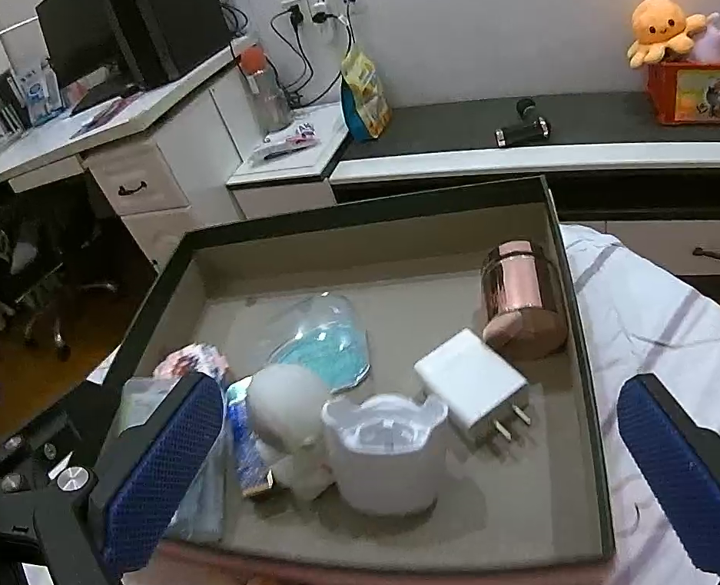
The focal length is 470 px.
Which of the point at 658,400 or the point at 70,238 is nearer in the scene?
the point at 658,400

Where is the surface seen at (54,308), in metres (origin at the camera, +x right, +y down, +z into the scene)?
(-1.309, 0.102, 1.720)

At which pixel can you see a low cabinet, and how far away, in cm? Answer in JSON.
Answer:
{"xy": [580, 148], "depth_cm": 90.2}

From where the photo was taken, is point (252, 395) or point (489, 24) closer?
point (252, 395)

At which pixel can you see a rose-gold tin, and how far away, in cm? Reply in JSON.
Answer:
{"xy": [522, 294], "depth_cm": 23.5}

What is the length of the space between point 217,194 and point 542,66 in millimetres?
924

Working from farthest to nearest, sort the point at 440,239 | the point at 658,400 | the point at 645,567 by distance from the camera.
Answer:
the point at 440,239 > the point at 645,567 > the point at 658,400

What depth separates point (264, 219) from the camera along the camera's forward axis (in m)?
0.347

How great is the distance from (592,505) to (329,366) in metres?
0.171

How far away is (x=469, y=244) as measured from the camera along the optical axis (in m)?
0.319

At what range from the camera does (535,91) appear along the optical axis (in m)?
1.131

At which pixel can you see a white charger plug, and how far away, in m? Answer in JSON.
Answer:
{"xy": [476, 387], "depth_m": 0.229}

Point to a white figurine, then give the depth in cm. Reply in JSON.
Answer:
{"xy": [288, 425], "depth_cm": 20.6}

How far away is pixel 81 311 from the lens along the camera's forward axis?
5.983 ft

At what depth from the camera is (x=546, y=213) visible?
0.924ft

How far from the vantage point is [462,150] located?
102.5cm

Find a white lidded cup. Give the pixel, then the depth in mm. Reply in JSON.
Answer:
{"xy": [384, 448], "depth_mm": 192}

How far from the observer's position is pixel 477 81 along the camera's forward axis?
1169 mm

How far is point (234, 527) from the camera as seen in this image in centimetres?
23.6

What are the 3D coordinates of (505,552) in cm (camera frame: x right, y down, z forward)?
(6.2, 12.1, 18.7)

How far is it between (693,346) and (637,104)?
1020mm

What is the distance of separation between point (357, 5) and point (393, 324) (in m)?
1.127
